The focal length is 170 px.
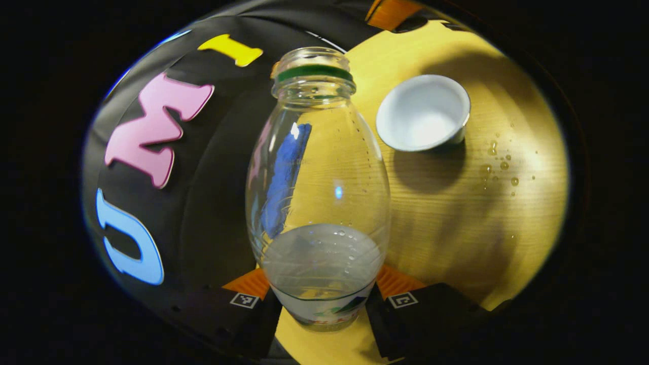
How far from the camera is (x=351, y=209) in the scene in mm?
72

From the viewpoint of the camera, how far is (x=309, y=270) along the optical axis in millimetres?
66

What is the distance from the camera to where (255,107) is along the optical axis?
0.43 meters

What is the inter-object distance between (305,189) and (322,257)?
0.04m

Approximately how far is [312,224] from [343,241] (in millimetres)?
18

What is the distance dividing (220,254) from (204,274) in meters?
0.12

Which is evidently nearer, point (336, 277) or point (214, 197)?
point (336, 277)

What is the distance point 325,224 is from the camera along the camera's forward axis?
69 mm

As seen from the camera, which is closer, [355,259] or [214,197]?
[355,259]

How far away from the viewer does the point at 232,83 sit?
37.8cm

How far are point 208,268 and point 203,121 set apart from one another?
51.0 cm

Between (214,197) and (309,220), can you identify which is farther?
(214,197)

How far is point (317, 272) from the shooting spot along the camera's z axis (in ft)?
0.22

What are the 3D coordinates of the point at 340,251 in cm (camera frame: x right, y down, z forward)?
(0.8, 3.5, 6.9)

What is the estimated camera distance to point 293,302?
64 mm

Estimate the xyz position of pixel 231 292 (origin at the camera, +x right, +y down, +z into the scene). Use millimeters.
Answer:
(-52, 68, 60)

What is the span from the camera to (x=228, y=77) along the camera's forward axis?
1.187 feet

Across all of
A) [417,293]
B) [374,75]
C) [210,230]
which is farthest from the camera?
[210,230]

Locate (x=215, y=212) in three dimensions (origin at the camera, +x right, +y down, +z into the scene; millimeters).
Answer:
(-309, 88, 377)

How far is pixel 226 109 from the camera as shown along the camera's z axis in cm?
38.3

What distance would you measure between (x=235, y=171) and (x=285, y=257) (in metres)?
0.43

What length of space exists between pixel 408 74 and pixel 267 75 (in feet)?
1.68

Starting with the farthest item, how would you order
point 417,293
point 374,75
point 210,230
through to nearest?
point 210,230, point 374,75, point 417,293
